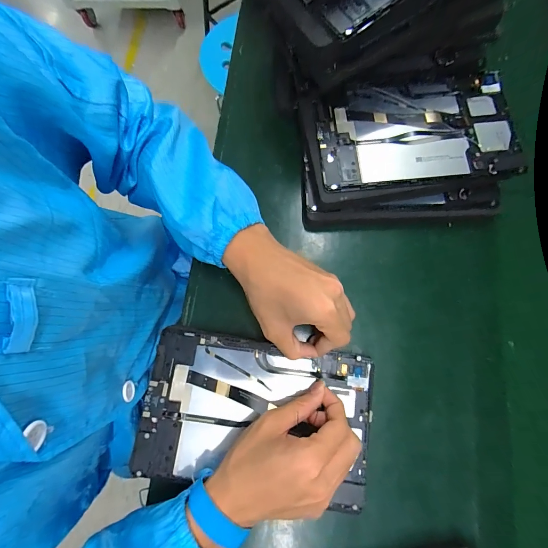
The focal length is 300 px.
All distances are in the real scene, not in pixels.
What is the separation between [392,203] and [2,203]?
364 millimetres

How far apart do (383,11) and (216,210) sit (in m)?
0.251

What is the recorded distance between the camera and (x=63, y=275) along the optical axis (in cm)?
19.2

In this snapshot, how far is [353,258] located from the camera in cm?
38.8

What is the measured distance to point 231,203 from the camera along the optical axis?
29.5 centimetres

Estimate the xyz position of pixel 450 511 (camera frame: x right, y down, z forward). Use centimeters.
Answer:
(18.1, 24.3, 30.5)

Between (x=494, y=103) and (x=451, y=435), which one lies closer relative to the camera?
(x=451, y=435)

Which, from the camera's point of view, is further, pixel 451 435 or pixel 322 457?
pixel 451 435

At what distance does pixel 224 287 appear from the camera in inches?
15.73

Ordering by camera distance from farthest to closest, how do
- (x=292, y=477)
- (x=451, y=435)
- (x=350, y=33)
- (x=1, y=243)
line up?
(x=451, y=435) → (x=350, y=33) → (x=292, y=477) → (x=1, y=243)

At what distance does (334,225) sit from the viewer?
38.5cm

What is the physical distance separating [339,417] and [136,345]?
20.9 centimetres

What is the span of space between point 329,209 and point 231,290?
0.166 m

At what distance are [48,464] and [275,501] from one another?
6.85 inches

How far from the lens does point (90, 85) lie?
257mm

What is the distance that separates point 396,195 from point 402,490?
33.1cm

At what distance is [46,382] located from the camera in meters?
0.181

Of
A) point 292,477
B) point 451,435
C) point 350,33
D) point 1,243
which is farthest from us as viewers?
point 451,435

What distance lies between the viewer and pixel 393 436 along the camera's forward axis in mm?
335

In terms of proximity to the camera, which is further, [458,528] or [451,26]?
[451,26]

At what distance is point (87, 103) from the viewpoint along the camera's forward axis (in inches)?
9.81

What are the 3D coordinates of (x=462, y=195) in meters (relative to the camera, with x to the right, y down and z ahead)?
(0.234, -0.098, 0.369)

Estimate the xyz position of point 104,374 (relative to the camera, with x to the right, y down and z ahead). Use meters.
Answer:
(-0.139, 0.082, 0.244)
